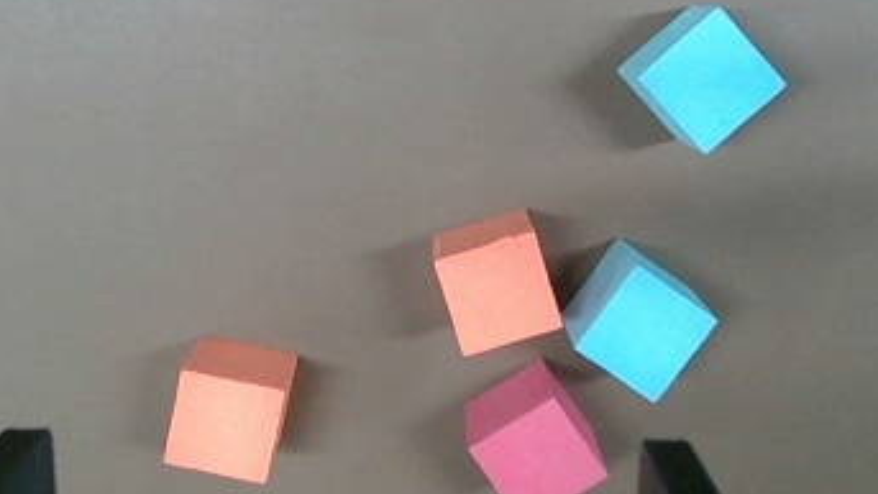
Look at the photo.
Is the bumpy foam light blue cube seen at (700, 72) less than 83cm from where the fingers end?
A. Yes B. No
A
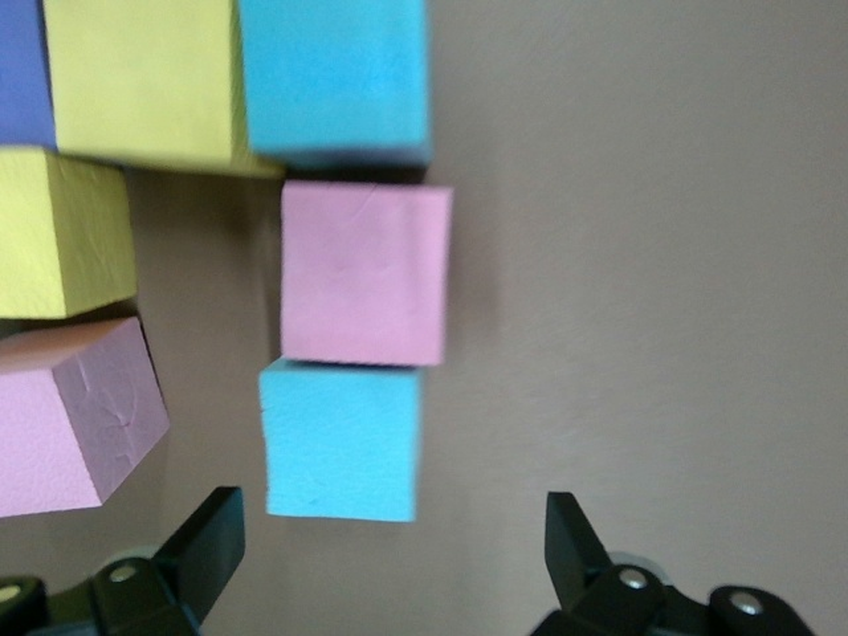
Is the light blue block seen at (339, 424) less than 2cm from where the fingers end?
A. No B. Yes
A
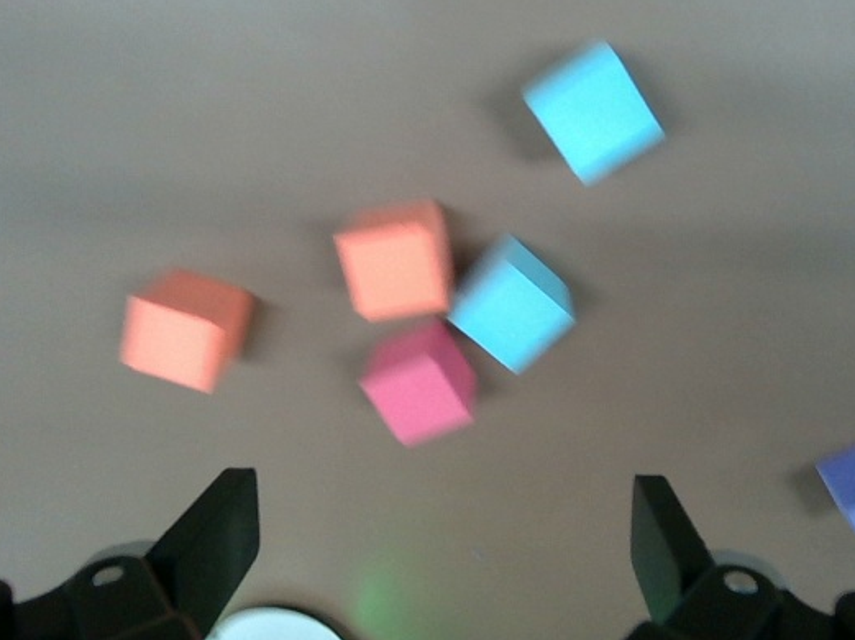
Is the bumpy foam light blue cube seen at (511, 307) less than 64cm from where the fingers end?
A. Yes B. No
A
